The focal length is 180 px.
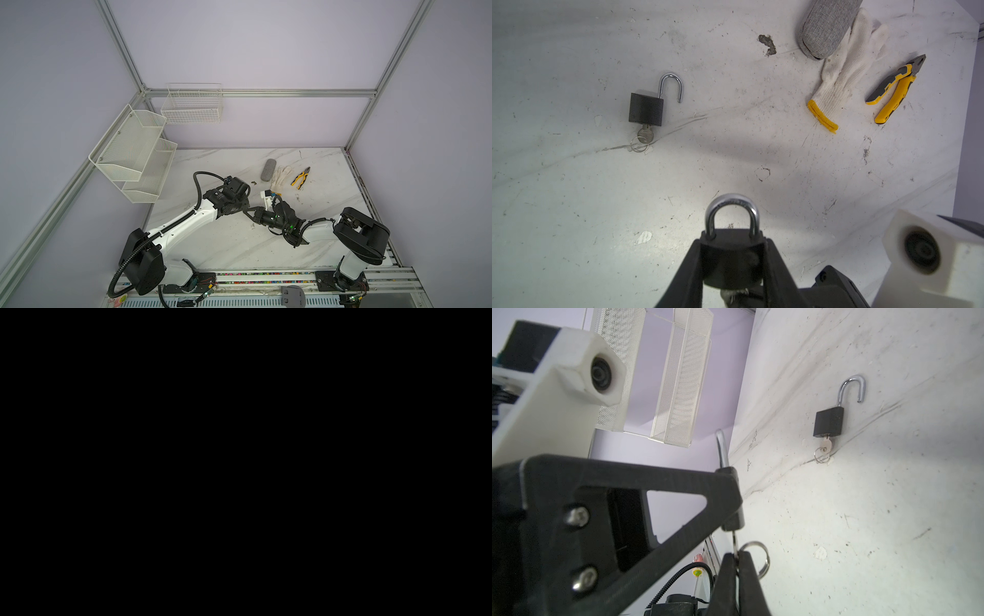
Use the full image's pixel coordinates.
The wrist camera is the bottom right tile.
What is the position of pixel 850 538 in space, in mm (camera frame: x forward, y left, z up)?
(170, -103, -66)

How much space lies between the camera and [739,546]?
0.38 m

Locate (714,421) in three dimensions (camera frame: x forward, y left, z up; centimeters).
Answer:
(60.2, 8.0, 12.8)

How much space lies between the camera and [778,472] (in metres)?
0.30

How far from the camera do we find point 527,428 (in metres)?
0.08

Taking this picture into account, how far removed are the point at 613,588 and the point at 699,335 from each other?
48.6cm

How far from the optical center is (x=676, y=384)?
400mm

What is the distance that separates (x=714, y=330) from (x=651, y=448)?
403 mm

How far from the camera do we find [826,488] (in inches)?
8.01

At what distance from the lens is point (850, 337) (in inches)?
8.17

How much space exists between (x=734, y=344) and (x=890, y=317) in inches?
20.21

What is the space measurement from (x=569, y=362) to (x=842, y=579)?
0.25 meters

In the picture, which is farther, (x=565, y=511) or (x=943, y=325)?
(x=943, y=325)

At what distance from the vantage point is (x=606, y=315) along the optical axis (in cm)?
38.1

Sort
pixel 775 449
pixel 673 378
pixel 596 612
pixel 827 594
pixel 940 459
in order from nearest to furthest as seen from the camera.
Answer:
pixel 596 612 → pixel 940 459 → pixel 827 594 → pixel 775 449 → pixel 673 378

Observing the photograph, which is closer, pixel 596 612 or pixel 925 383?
pixel 596 612

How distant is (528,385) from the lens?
85 mm

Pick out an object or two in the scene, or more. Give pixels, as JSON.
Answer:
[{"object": "key", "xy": [734, 538]}]
